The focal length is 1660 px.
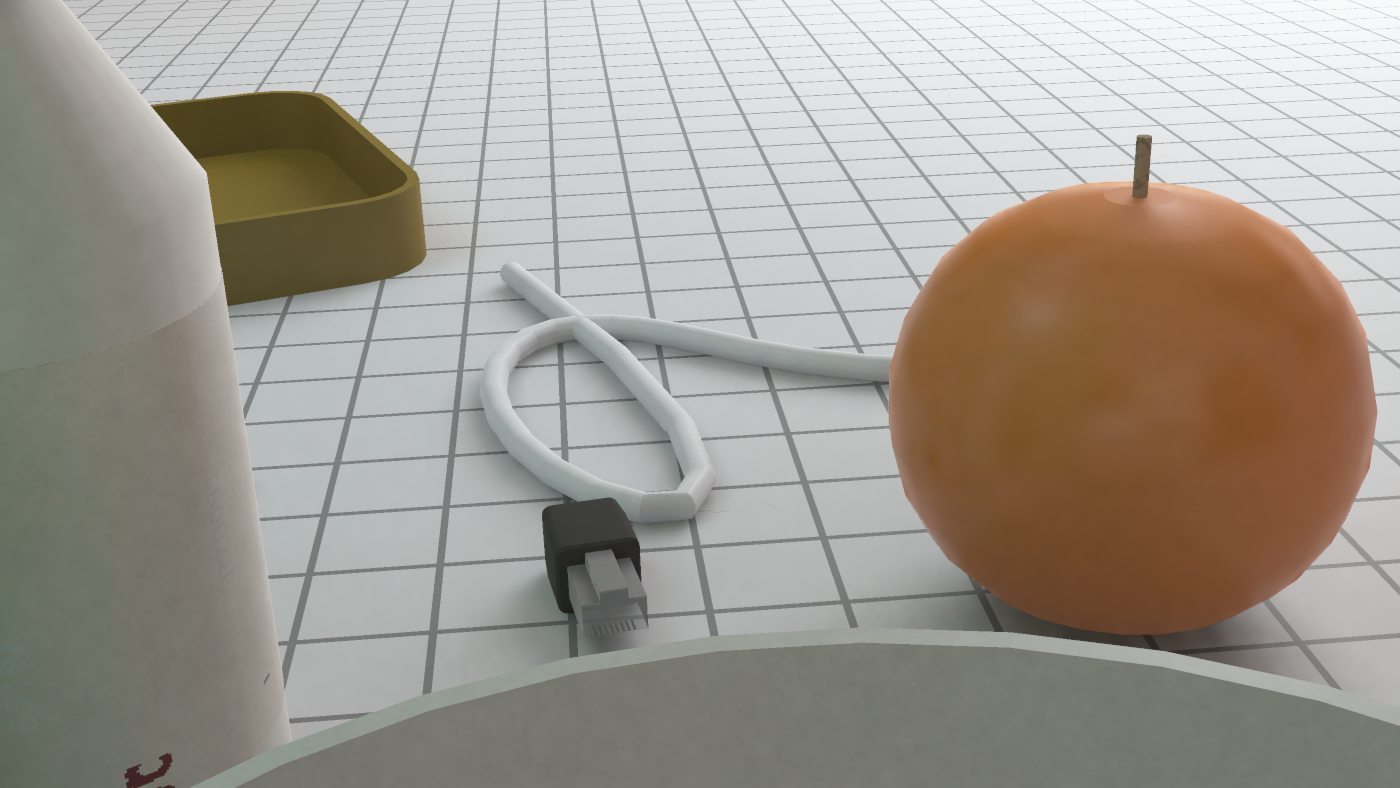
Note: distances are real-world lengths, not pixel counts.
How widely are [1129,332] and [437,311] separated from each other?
0.807 ft

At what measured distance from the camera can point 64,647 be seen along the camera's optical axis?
21.6 centimetres

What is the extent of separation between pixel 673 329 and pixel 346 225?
0.362 ft

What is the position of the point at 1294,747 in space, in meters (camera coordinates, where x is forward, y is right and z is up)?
(0.161, 0.058, -0.034)

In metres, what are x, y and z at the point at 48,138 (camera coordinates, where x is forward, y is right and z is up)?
(0.202, -0.079, 0.031)

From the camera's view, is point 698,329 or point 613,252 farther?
point 613,252

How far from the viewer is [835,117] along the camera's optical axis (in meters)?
0.647

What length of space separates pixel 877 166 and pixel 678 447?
247 millimetres

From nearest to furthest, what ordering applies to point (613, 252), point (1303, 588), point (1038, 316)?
point (1038, 316) → point (1303, 588) → point (613, 252)

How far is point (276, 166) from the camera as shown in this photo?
0.592 meters

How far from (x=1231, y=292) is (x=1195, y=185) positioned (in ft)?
1.005

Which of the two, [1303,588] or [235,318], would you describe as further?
[235,318]

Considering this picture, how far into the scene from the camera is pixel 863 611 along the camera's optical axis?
30.4 centimetres

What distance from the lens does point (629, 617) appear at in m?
0.292

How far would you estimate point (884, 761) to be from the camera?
17.4 cm

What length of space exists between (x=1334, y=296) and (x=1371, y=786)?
5.08 inches

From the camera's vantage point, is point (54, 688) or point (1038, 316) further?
point (1038, 316)

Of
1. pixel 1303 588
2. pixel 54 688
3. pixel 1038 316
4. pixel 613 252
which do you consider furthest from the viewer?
pixel 613 252

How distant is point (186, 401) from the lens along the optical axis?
0.219m

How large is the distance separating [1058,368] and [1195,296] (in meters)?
0.024

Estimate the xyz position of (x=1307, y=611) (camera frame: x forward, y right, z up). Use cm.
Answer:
(29.9, 10.9, -3.9)

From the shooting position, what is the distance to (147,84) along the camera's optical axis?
73.9cm

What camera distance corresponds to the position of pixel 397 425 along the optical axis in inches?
15.25
